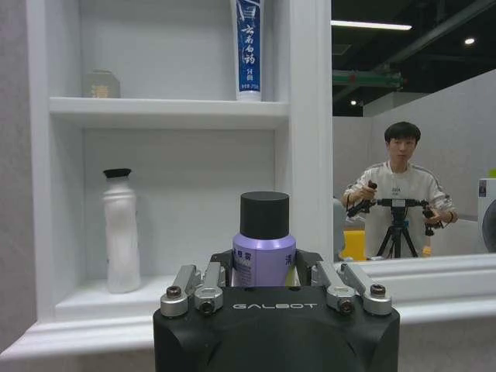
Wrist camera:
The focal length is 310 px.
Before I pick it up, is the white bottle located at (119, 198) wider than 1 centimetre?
Yes.

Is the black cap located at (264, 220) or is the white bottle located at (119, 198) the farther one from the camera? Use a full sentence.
Comparing how far the black cap located at (264, 220) and the white bottle located at (119, 198) are from the camera, the farther is the white bottle.

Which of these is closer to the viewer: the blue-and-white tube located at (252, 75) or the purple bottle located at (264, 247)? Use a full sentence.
Of the purple bottle located at (264, 247) and the blue-and-white tube located at (252, 75), the one nearer the lens is the purple bottle.

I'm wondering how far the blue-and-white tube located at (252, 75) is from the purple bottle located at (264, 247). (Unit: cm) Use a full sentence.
The distance separating the purple bottle located at (264, 247) and the blue-and-white tube located at (252, 75) is roughly 26.7 centimetres.

